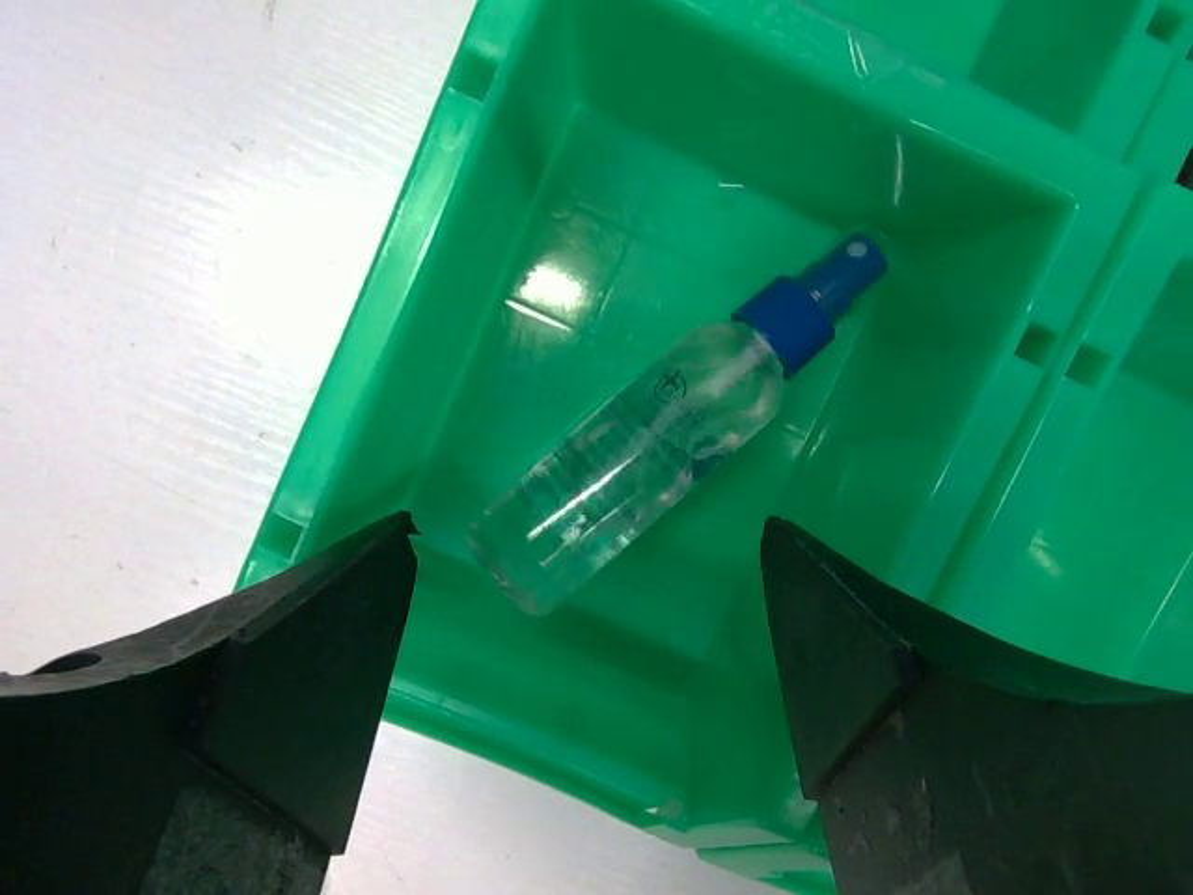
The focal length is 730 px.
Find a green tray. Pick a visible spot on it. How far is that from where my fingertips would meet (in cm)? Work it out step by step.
Where the fingertips would meet: pixel (584, 536), depth ~ 14.9 cm
Green tray: pixel (630, 159), depth ~ 19.9 cm
Forward = object depth - fingertip depth = 19.9 - 14.9 = 5.0 cm
Right of the fingertips ~ 1.1 cm
Down from the fingertips ~ -9.6 cm
Total distance = sqrt(forward**2 + right**2 + down**2) = sqrt(5.0**2 + 1.1**2 + (-9.6)**2) = 10.9 cm
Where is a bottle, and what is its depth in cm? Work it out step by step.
Position in the image: (627, 465)
Edge pixels: (648, 370), (723, 457)
Size in pixels = sqrt((723 - 648)**2 + (457 - 370)**2) = 115 px
Real size ~ 2.9 cm
Depth = focal length * real size / size in pixels = 730 * 2.9 / 115 = 18.4 cm
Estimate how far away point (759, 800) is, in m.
0.146
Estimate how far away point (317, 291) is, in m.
0.208
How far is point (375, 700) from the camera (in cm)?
12.7
